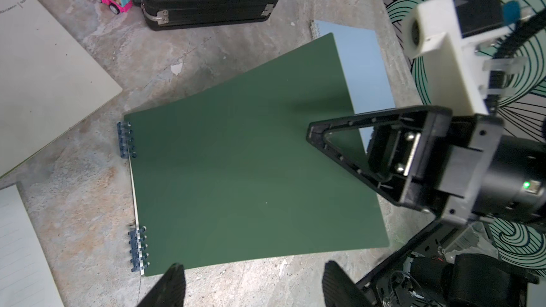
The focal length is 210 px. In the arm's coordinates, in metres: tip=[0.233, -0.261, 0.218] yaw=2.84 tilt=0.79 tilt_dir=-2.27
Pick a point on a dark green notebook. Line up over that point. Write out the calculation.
Dark green notebook: pixel (239, 193)
Spot straight below the gripper: (204, 232)
Error right in the image ≈ 0.028 m
Error up in the image ≈ 0.037 m
Image right, in the arm's axes = (cos(yaw), sin(yaw)) = (cos(2.84), sin(2.84)) = (-0.955, 0.297)
Image up, in the arm's axes = (-sin(yaw), cos(yaw)) = (-0.297, -0.955)
Move = error right · image right + error up · image up = 0.028 · (-0.955, 0.297) + 0.037 · (-0.297, -0.955) = (-0.038, -0.027) m
Goal = tip + move = (0.233, -0.261) + (-0.038, -0.027) = (0.195, -0.288) m
Length of the move = √((-0.038)² + (-0.027)²) = 0.047 m
Lined up before the move (within 0.02 m)? 0.047 ≥ 0.02, so no
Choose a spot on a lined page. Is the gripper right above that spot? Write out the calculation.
Lined page: pixel (7, 299)
Spot straight below the gripper: (204, 232)
Error right in the image ≈ -0.179 m
Error up in the image ≈ -0.058 m
Image right, in the arm's axes = (cos(yaw), sin(yaw)) = (cos(2.84), sin(2.84)) = (-0.955, 0.297)
Image up, in the arm's axes = (-sin(yaw), cos(yaw)) = (-0.297, -0.955)
Move = error right · image right + error up · image up = -0.179 · (-0.955, 0.297) + (-0.058) · (-0.297, -0.955) = (0.188, 0.002) m
Goal = tip + move = (0.233, -0.261) + (0.188, 0.002) = (0.421, -0.259) m
Length of the move = √(0.188² + 0.002²) = 0.188 m
Lined up (within 0.02 m)? 0.188 ≥ 0.02, so no
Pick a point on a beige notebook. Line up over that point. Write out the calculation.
Beige notebook: pixel (30, 83)
Spot straight below the gripper: (204, 232)
Error right in the image ≈ -0.200 m
Error up in the image ≈ 0.156 m
Image right, in the arm's axes = (cos(yaw), sin(yaw)) = (cos(2.84), sin(2.84)) = (-0.955, 0.297)
Image up, in the arm's axes = (-sin(yaw), cos(yaw)) = (-0.297, -0.955)
Move = error right · image right + error up · image up = -0.200 · (-0.955, 0.297) + 0.156 · (-0.297, -0.955) = (0.145, -0.208) m
Goal = tip + move = (0.233, -0.261) + (0.145, -0.208) = (0.378, -0.469) m
Length of the move = √(0.145² + (-0.208)²) = 0.254 m
Lined up before the move (within 0.02 m)? 0.254 ≥ 0.02, so no
